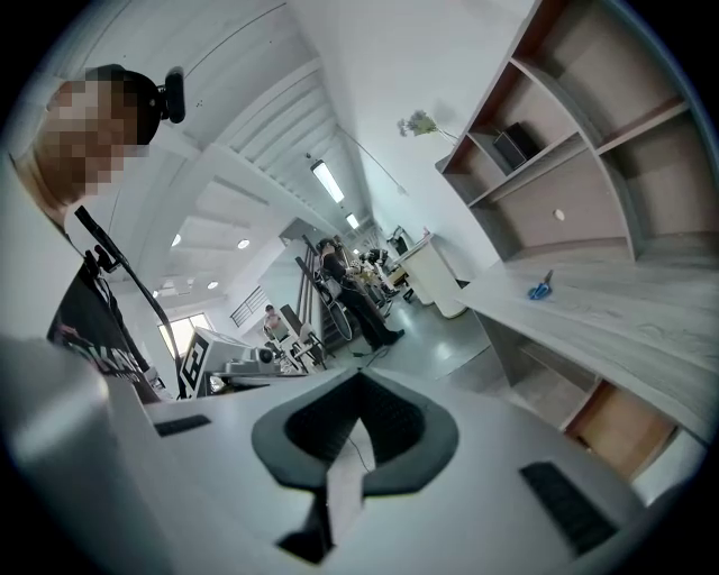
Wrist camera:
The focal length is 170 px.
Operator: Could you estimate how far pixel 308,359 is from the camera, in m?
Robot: Roughly 2.876 m from the viewpoint.
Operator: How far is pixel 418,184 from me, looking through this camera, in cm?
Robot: Maybe 120.4 cm.
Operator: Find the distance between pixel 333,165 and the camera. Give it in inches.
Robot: Estimated at 90.7 in.
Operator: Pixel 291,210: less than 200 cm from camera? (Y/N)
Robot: N
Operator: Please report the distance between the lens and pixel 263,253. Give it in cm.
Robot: About 364.8 cm.
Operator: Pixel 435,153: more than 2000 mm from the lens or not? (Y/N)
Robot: N
